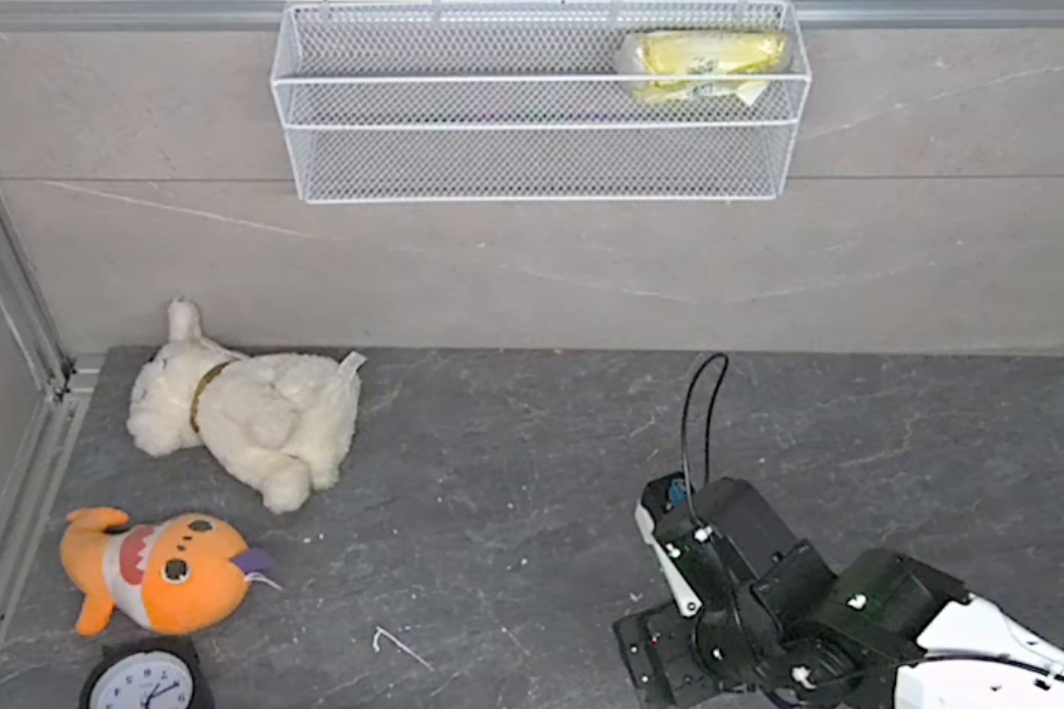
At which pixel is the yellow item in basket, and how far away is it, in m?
(738, 66), 0.864 m
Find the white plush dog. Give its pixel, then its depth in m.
(279, 426), 1.035 m
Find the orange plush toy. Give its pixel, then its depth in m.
(185, 573), 0.952 m
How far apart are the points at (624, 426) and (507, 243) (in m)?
0.23
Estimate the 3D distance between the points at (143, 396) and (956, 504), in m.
0.84
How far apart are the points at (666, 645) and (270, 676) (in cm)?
42.2
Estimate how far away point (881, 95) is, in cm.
102.0
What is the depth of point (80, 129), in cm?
104.3
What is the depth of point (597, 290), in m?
1.20
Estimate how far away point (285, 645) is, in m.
1.00
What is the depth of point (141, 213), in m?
1.11
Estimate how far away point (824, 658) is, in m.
0.56
